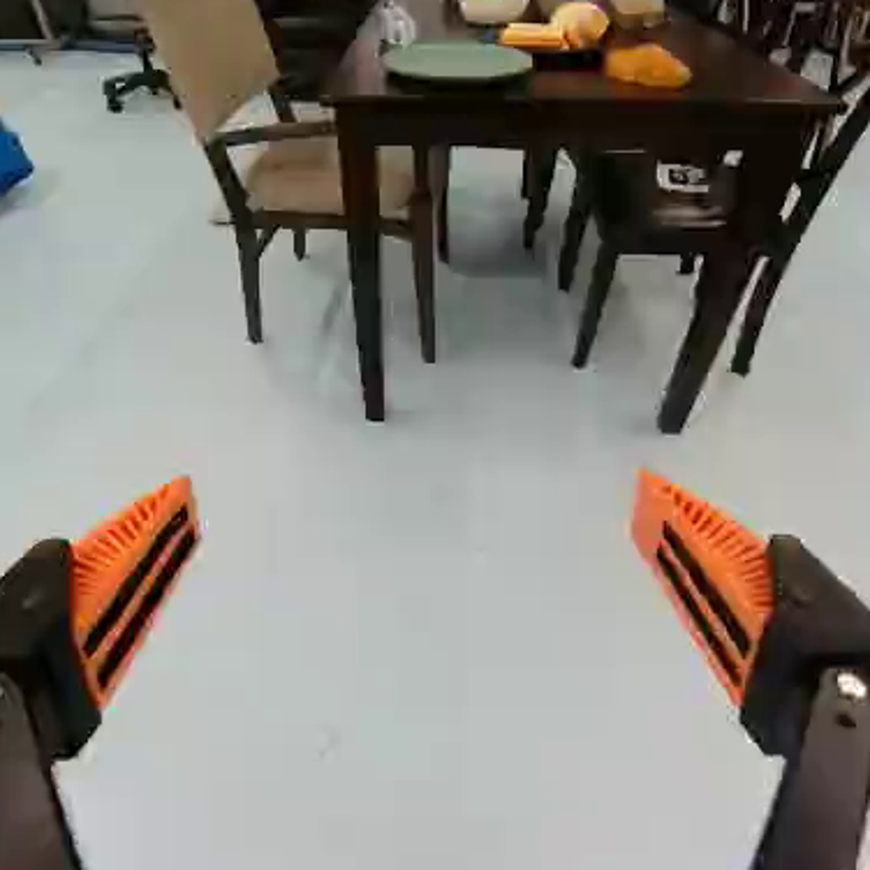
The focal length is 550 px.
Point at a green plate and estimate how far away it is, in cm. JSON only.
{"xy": [482, 63], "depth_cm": 90.9}
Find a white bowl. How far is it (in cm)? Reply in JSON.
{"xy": [482, 10], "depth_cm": 116.5}
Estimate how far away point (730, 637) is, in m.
0.127
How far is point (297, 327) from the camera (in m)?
1.496
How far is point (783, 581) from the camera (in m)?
0.119
